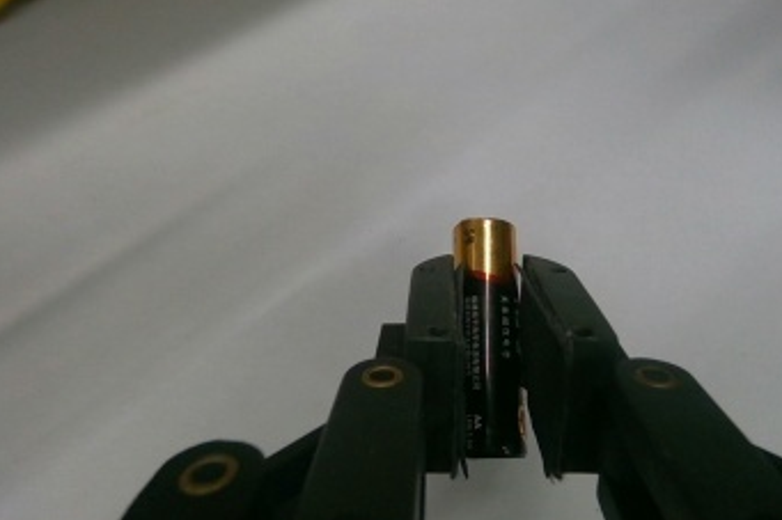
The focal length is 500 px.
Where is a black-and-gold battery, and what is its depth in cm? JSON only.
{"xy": [485, 237], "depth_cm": 10.3}
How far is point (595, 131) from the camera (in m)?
0.16
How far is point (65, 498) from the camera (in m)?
0.11
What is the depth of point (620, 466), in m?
0.07
